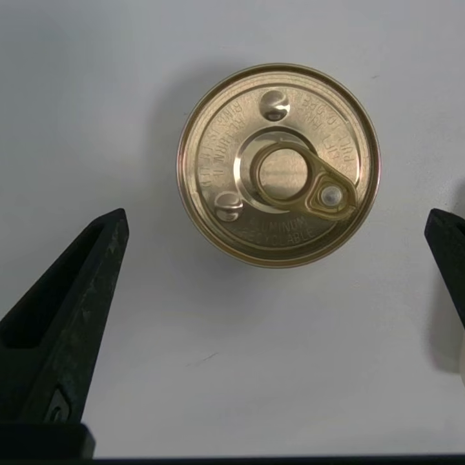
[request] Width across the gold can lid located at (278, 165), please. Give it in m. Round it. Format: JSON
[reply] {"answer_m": 0.07}
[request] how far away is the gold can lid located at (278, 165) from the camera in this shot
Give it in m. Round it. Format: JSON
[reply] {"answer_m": 0.14}
